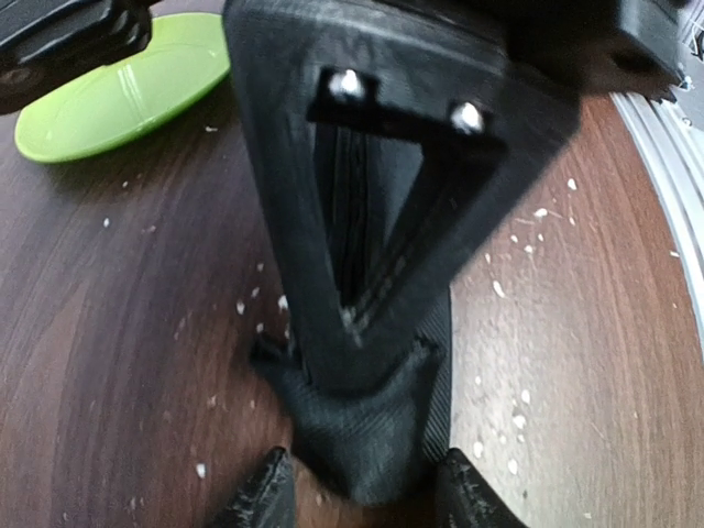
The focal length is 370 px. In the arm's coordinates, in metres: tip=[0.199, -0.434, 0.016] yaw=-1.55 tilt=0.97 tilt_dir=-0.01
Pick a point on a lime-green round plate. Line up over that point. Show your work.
Lime-green round plate: at (108, 107)
Where the gripper would land: (365, 467)
Gap right in the picture ≈ -0.154 m
Gap up in the picture ≈ 0.169 m
Picture right, in the arm's axes = (cos(yaw), sin(yaw)) = (cos(-1.55), sin(-1.55)) = (0.021, -1.000)
Picture up, in the arm's axes = (-sin(yaw), cos(yaw)) = (1.000, 0.021)
Move = gap right · picture right + gap up · picture up = -0.154 · (0.021, -1.000) + 0.169 · (1.000, 0.021) = (0.166, 0.158) m
Target = tip + move = (0.199, -0.434) + (0.166, 0.158) = (0.365, -0.276) m
Distance to move = √(0.166² + 0.158²) = 0.229 m
Lined up already (within 0.02 m)? 0.229 ≥ 0.02, so no
